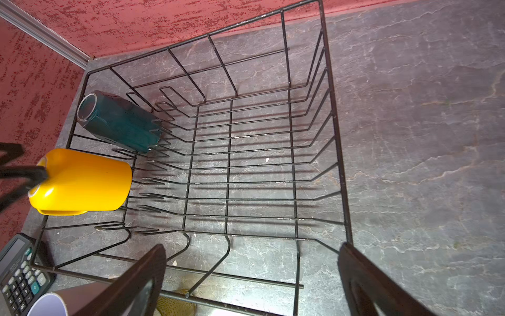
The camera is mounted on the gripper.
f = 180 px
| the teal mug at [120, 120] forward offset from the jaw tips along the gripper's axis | 22.7 cm |
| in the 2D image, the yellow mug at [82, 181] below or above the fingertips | above |
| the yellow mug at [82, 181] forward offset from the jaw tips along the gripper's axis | 14.2 cm |
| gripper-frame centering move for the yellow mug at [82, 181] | 23.7 cm left, 5.4 cm down |
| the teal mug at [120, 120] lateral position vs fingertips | 22.1 cm left |
